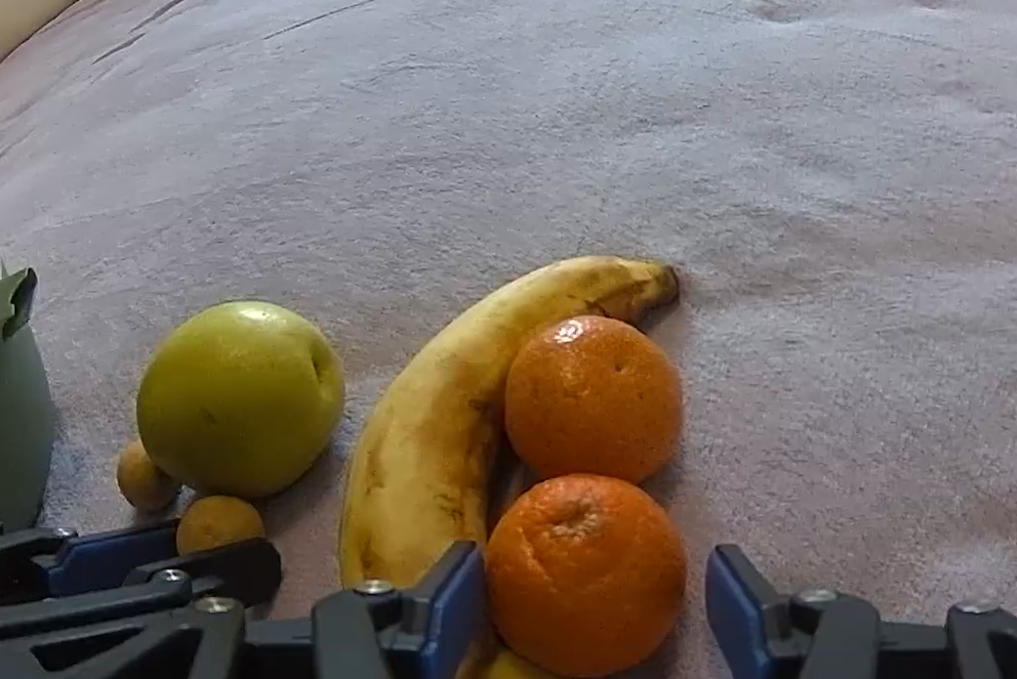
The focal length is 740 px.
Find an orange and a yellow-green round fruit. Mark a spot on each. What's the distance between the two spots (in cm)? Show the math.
Orange: at (584, 559), depth ≈ 15.1 cm
Yellow-green round fruit: at (242, 392), depth ≈ 19.3 cm
Difference in the image plane ≈ 10.5 cm
Depth difference = 19.3 − 15.1 = 4.2 cm
Total distance = √(difference in the image plane² + depth difference²) = √(10.5² + 4.2²) = 11.3 cm
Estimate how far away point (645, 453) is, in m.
0.18
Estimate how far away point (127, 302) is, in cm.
31.2
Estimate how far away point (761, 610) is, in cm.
10.3
